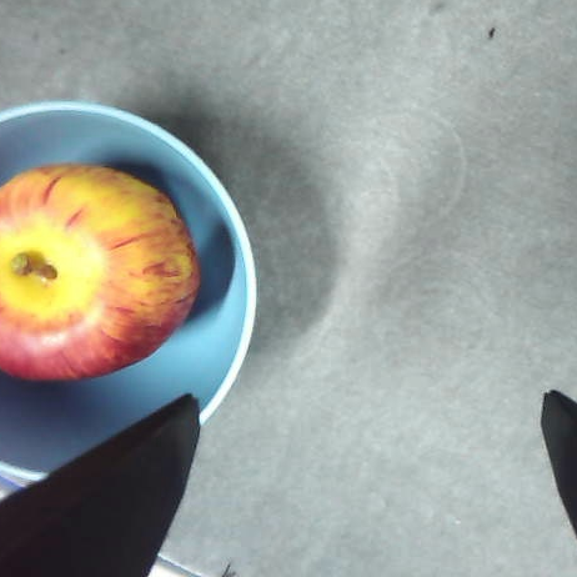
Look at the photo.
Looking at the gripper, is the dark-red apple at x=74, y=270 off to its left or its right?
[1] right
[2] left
2
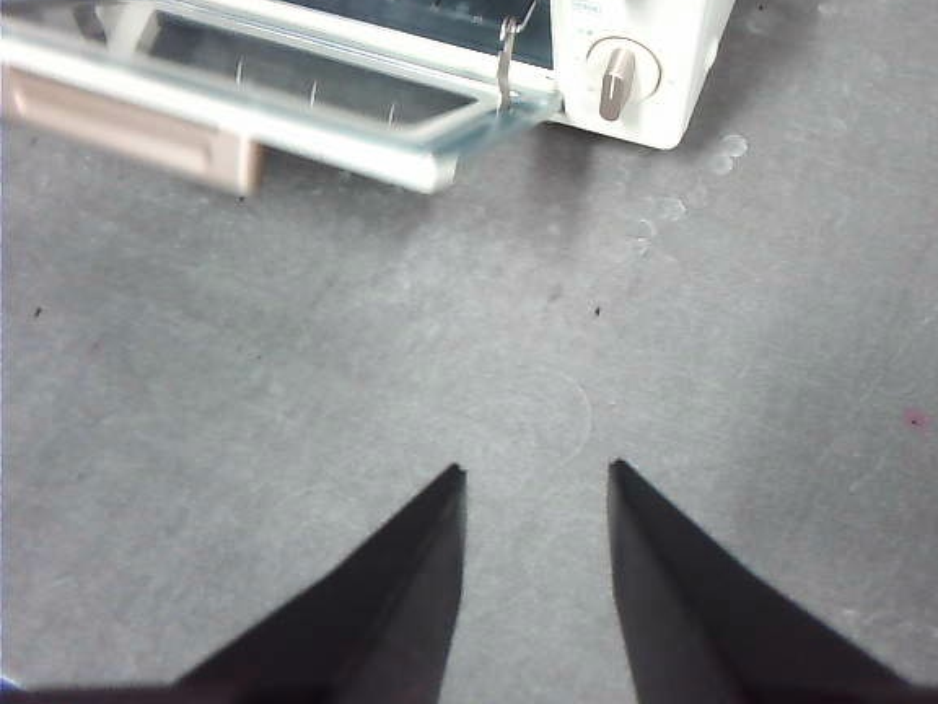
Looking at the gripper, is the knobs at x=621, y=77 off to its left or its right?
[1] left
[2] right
2
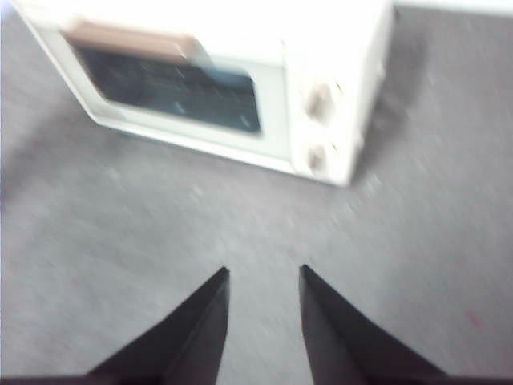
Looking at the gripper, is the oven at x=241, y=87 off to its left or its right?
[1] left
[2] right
1
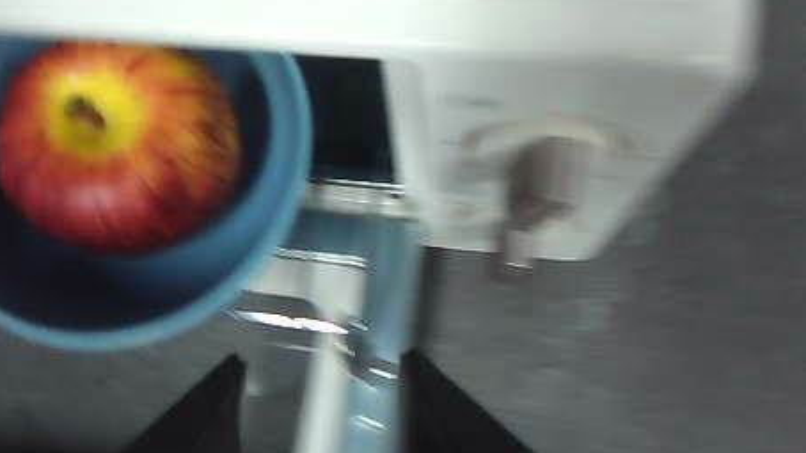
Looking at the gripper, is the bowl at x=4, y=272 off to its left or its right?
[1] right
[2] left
2
